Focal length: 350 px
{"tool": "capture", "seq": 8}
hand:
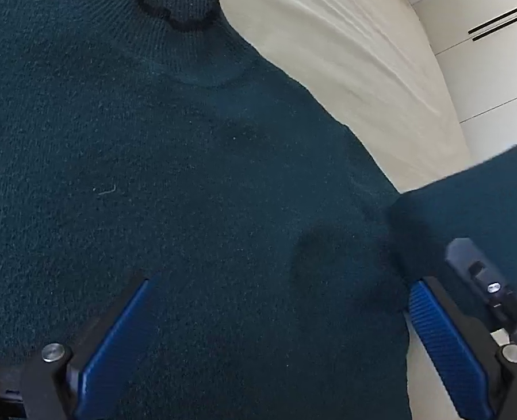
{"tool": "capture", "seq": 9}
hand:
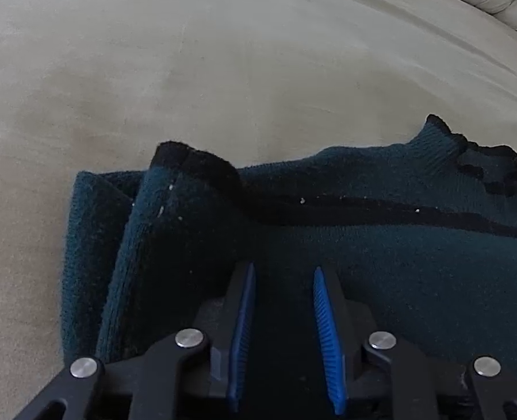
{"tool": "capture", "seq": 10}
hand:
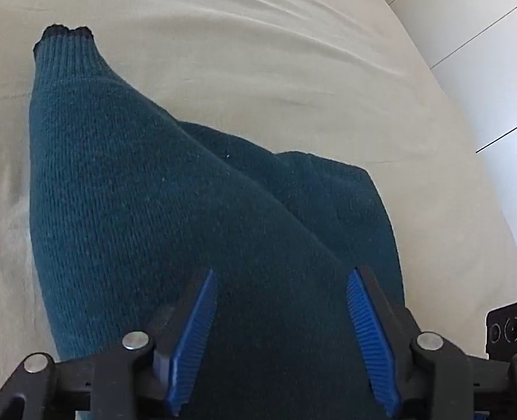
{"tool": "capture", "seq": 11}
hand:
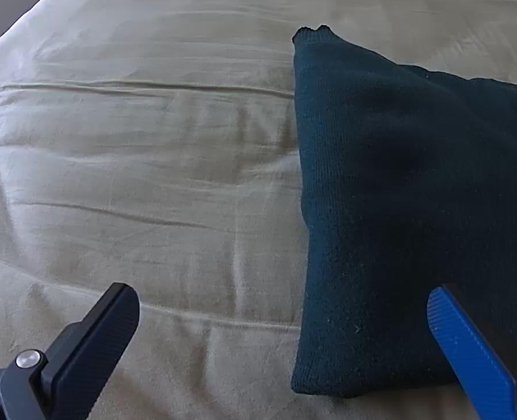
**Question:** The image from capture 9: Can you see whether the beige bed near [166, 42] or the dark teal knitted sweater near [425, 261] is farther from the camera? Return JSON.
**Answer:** {"value": "beige bed"}

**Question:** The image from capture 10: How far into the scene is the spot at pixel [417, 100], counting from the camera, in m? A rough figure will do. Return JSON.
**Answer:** {"value_m": 0.66}

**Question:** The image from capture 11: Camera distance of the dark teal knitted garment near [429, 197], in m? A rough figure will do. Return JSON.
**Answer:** {"value_m": 0.21}

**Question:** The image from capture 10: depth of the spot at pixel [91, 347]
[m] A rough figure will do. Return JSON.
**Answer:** {"value_m": 0.11}

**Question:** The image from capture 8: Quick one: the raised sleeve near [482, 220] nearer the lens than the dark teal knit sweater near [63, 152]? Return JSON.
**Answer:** {"value": false}

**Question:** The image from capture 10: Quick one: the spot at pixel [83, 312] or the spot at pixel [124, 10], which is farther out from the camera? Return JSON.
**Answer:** {"value": "spot at pixel [124, 10]"}

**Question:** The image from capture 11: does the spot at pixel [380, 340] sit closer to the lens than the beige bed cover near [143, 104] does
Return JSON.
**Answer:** {"value": true}

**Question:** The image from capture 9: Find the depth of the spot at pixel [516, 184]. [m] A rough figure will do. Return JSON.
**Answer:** {"value_m": 0.22}

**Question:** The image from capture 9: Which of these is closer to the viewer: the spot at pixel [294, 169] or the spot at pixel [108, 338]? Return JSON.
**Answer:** {"value": "spot at pixel [108, 338]"}

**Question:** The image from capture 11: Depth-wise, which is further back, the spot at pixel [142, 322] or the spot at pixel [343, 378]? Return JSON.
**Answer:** {"value": "spot at pixel [142, 322]"}

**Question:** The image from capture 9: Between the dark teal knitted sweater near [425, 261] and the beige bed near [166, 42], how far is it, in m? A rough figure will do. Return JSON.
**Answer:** {"value_m": 0.20}

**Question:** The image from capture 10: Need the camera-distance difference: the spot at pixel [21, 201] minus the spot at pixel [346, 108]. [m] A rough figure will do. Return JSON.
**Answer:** {"value_m": -0.27}

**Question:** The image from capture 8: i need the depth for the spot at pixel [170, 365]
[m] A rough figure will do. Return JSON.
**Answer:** {"value_m": 0.15}

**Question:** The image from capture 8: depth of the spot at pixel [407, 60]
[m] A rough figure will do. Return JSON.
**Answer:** {"value_m": 0.72}

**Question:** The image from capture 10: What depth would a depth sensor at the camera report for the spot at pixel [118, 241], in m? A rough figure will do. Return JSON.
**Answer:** {"value_m": 0.12}

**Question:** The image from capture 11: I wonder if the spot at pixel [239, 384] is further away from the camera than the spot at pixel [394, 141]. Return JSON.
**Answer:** {"value": false}

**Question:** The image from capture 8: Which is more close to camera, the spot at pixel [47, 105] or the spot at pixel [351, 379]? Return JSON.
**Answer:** {"value": "spot at pixel [47, 105]"}

